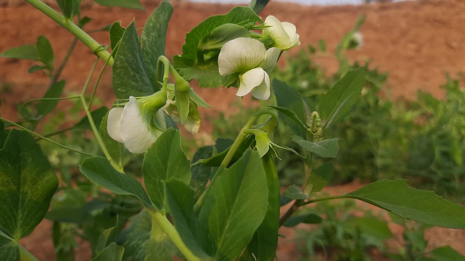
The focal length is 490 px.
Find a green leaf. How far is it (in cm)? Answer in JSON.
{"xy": [236, 206], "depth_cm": 18.1}
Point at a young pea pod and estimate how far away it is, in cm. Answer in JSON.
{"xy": [270, 220], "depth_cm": 19.9}
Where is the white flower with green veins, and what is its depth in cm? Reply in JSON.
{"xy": [248, 65], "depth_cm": 21.3}
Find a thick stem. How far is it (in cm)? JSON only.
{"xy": [230, 156], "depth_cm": 20.6}
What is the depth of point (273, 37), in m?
0.222
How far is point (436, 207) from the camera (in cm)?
20.4
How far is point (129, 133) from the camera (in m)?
0.187
